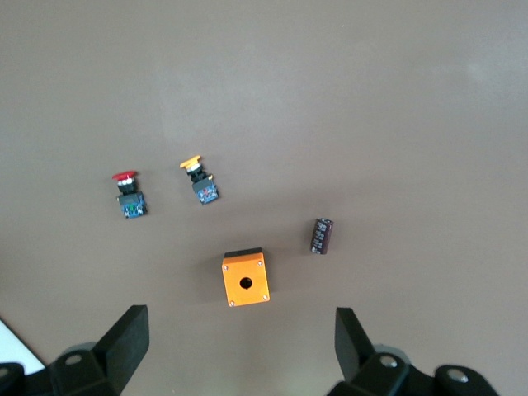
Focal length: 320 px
Could you tell me the width of the orange box? Roughly is fine.
Answer:
approximately 7 centimetres
How far does the orange box lie from the point of view of this shot? Roughly is fine.
Answer:
approximately 54 centimetres
